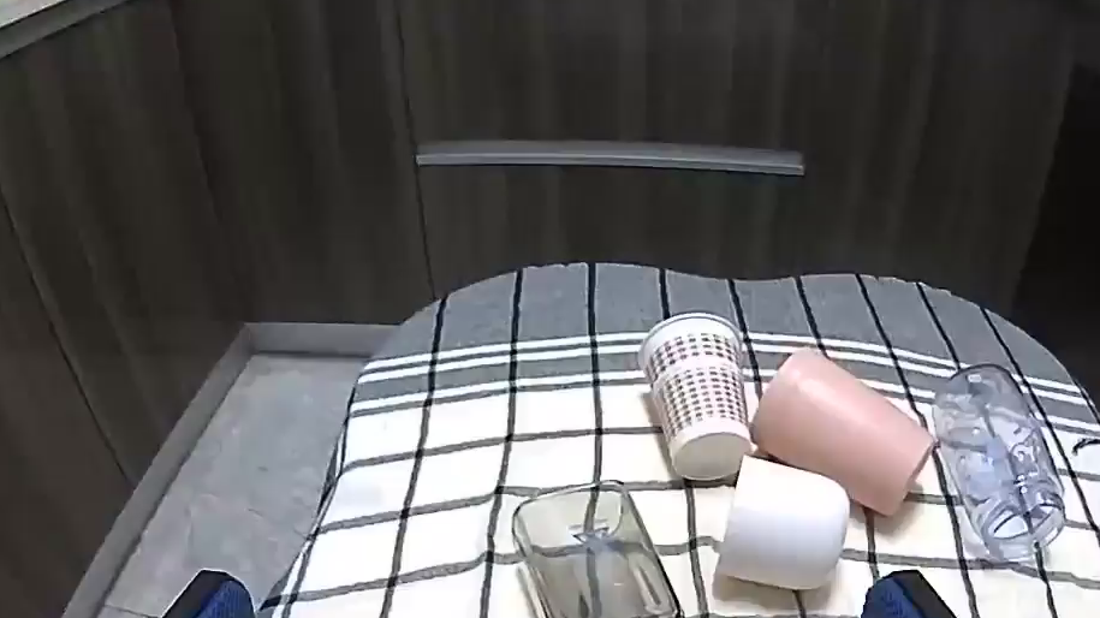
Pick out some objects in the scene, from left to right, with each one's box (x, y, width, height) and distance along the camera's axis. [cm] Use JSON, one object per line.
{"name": "white cup", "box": [640, 313, 113, 168], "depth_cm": 46.7}
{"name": "white cup", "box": [718, 458, 132, 132], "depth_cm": 36.3}
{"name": "pink cup", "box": [751, 350, 184, 165], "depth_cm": 42.9}
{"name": "clear glass cup", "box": [933, 364, 132, 197], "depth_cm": 39.1}

